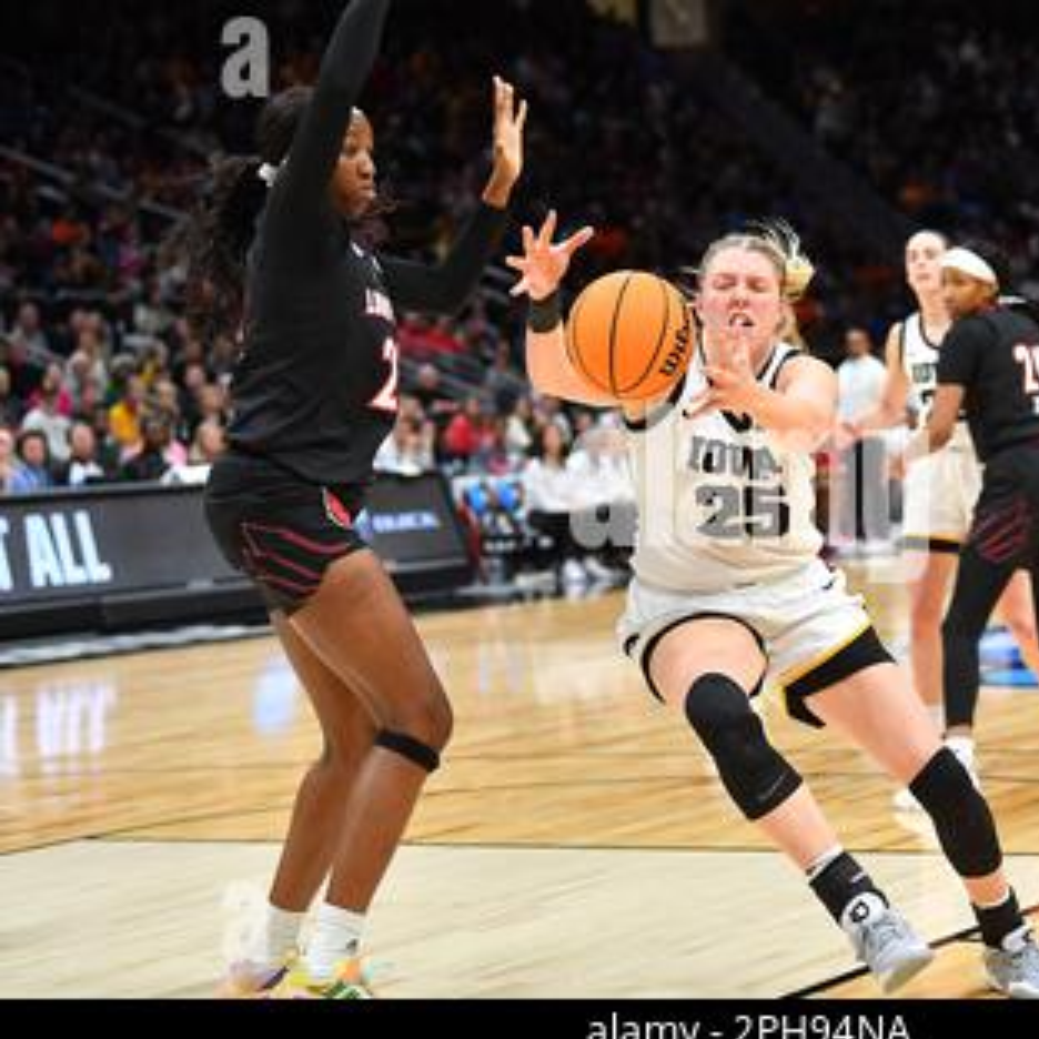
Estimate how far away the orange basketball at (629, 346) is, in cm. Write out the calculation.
Edges: (628, 269), (628, 406)
Actual size: about 27.7 cm
Apparent size = 406 - 269 = 137 px
Focal length: about 2490 px
Distance from the camera = focal length * actual size / apparent size = 2490 * 27.7 / 137 = 503.5 cm
